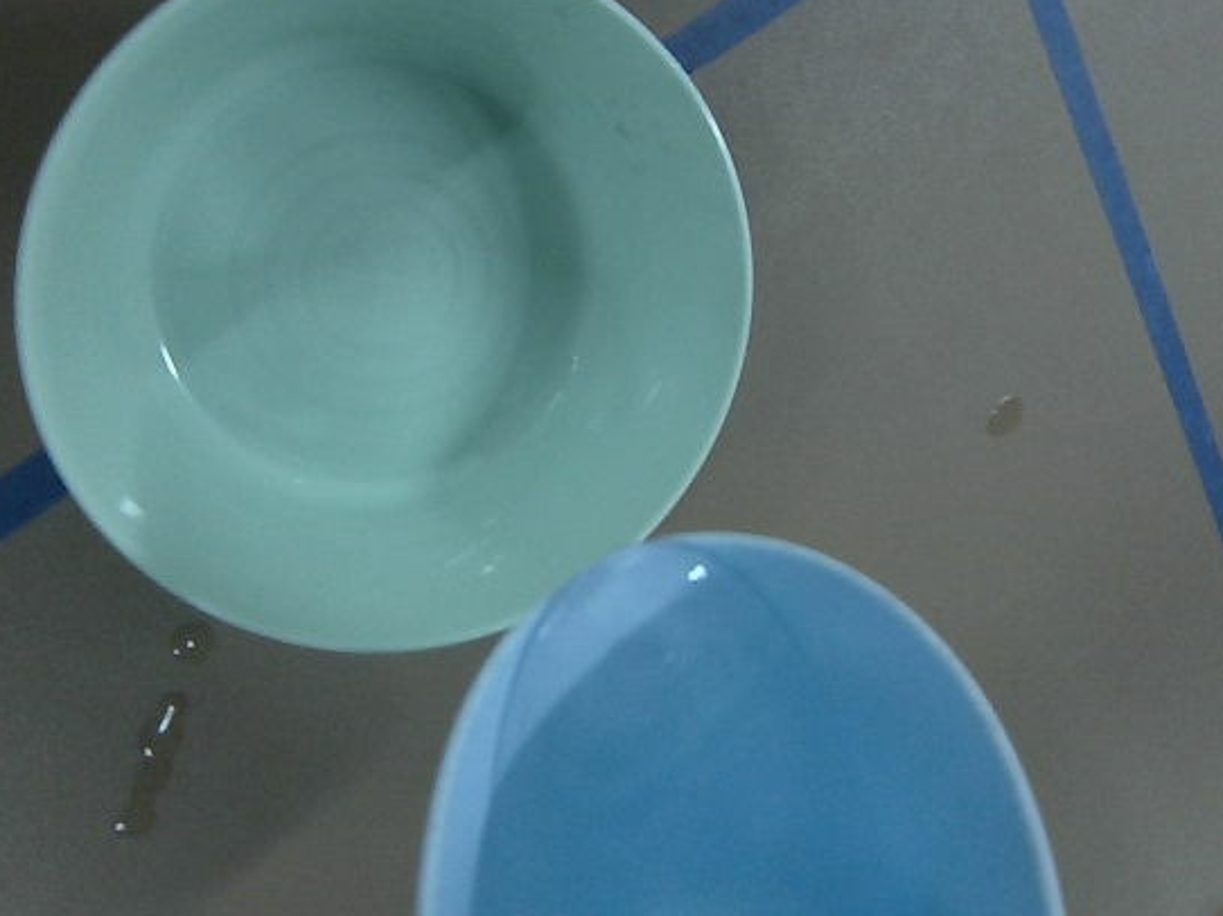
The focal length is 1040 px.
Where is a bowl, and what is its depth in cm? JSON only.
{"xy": [386, 244], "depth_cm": 20.8}
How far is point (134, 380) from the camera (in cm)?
18.6
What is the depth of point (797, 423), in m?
0.261
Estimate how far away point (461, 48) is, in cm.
19.1
